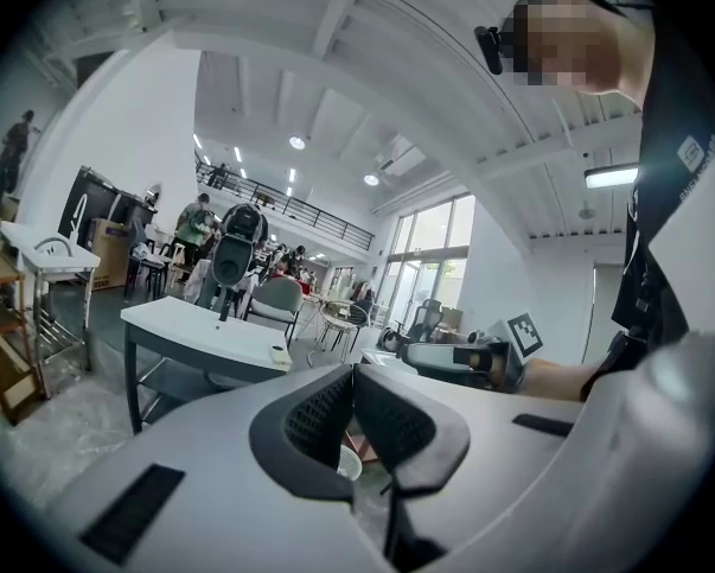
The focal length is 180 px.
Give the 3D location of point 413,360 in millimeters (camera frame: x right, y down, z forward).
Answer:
(72, 95, 218)

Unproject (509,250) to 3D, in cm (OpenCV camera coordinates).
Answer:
(297.7, -66.3, 287.5)

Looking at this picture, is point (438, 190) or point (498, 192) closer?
point (498, 192)

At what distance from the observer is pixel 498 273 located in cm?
300.5

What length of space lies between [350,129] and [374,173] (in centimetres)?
165.6

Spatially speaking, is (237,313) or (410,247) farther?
(410,247)

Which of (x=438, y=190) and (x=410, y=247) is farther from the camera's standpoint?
(x=410, y=247)

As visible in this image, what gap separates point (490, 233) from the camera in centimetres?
327.0

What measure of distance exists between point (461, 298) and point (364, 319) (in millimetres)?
2381

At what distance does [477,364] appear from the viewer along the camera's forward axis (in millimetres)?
199

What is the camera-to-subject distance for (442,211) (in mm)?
4742

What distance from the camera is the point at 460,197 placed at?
14.057 feet

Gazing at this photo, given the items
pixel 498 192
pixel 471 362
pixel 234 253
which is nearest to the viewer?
pixel 471 362

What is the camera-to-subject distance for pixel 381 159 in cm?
425.9

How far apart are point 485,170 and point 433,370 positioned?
2.377 meters

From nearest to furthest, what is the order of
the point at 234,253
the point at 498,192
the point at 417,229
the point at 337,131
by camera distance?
1. the point at 234,253
2. the point at 498,192
3. the point at 337,131
4. the point at 417,229

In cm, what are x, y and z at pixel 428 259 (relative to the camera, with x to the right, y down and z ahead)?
(205.2, -77.5, 493.1)

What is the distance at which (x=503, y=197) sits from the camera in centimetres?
189.9

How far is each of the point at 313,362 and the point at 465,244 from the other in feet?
13.670

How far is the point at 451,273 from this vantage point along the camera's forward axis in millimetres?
4211

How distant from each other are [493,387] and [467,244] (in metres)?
4.594

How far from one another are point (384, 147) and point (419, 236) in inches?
111.94

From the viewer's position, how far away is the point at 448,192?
173.06 inches
